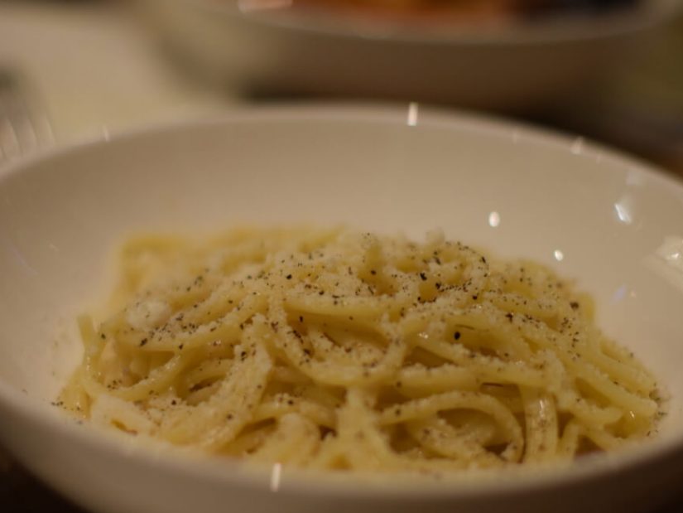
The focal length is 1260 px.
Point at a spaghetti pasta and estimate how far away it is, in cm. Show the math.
Pixel: (356, 356)
Edges: (81, 331), (653, 382)
Size in the image = √((653 − 81)² + (382 − 331)²) = 574 px
True size ≈ 14.0 cm
Depth = focal length × true size ÷ size in the image = 1260 × 14.0 ÷ 574 = 30.7 cm
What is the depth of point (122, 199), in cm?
37.3
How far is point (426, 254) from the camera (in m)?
0.334
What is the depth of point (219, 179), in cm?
39.0
